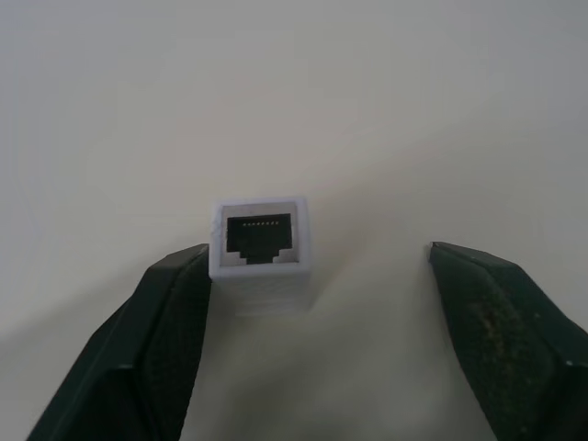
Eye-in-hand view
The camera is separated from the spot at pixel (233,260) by 7.9 centimetres.
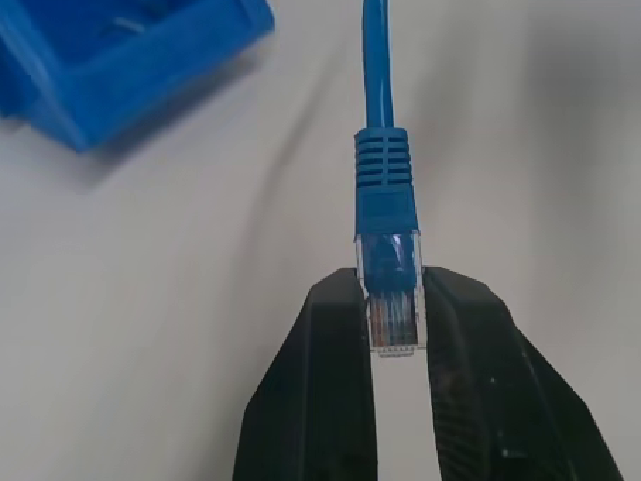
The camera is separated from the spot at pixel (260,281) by 22.0 centimetres.
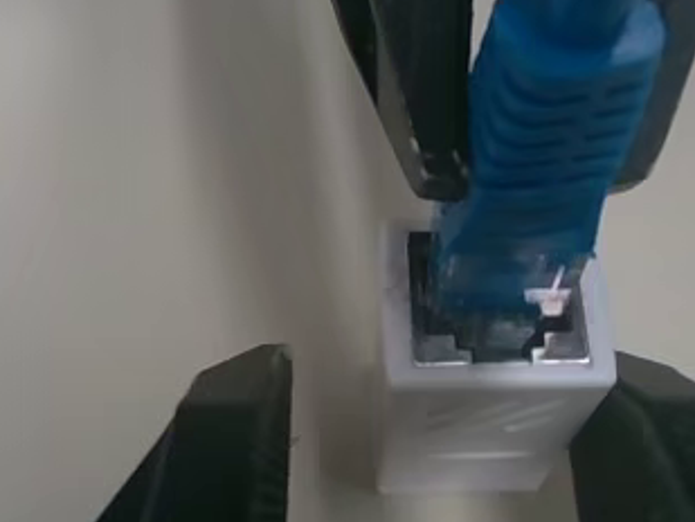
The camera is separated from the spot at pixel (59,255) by 12.0 centimetres.
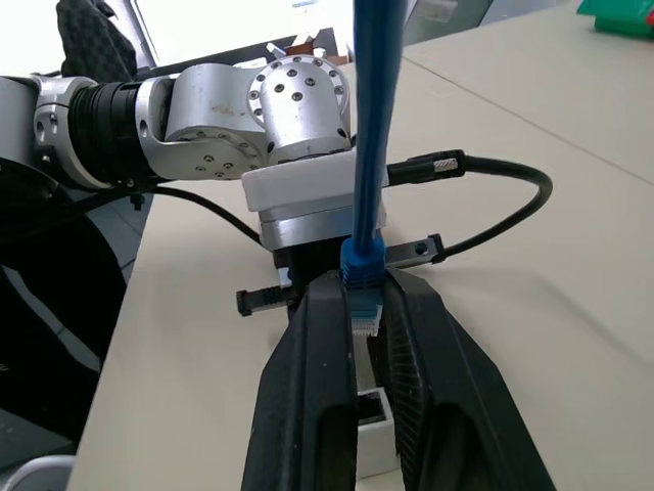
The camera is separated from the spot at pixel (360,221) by 8.2 centimetres.
